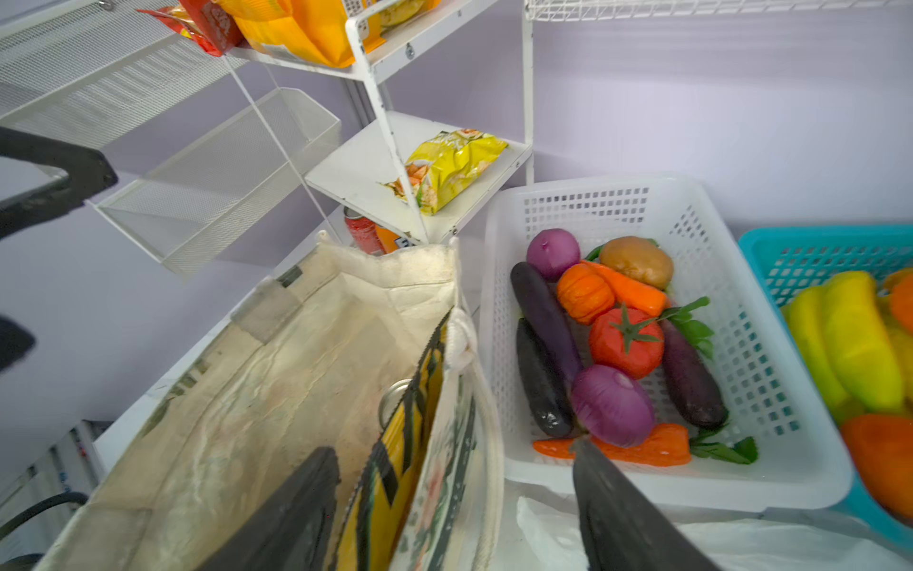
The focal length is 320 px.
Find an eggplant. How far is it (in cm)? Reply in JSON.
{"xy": [543, 387], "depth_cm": 35.0}
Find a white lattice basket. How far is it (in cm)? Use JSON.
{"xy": [800, 474], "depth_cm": 23.0}
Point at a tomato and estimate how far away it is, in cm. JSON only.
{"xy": [626, 336], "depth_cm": 34.1}
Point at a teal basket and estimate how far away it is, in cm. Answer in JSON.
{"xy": [794, 258], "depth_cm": 34.4}
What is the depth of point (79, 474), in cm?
46.2
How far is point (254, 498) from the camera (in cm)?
24.9
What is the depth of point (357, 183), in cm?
44.9
